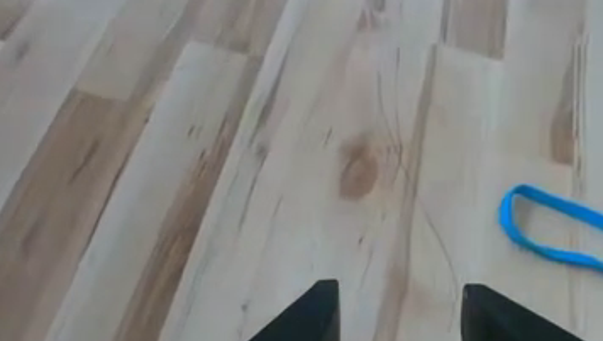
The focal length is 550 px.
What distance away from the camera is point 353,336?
0.764 ft

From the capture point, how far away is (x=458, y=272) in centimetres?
25.0

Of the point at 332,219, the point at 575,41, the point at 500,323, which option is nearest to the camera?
the point at 500,323

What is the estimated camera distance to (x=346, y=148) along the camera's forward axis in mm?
284

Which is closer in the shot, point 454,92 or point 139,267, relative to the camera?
point 139,267

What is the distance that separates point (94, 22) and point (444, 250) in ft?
0.741

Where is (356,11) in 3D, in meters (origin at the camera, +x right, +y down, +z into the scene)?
(0.034, -0.095, 0.335)

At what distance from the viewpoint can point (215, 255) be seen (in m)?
0.250

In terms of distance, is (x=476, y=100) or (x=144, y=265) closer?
(x=144, y=265)

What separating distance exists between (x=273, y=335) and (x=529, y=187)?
0.738 ft

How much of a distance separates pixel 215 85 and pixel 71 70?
0.074 meters

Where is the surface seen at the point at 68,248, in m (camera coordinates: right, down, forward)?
(-0.102, 0.035, 0.249)

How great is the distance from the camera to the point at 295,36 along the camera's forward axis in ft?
1.057

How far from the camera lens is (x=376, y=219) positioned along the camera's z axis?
0.863 ft

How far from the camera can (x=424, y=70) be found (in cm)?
31.4

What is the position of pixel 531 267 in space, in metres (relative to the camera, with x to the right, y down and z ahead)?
(0.110, 0.046, 0.252)

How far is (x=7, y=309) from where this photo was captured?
0.234 metres

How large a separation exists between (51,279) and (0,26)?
153 mm

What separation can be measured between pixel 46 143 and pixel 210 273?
4.18 inches

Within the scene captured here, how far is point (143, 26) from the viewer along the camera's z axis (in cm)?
32.0

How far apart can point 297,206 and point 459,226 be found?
3.15 inches

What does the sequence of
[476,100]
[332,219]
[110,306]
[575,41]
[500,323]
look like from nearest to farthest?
1. [500,323]
2. [110,306]
3. [332,219]
4. [476,100]
5. [575,41]

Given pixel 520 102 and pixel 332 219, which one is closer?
pixel 332 219
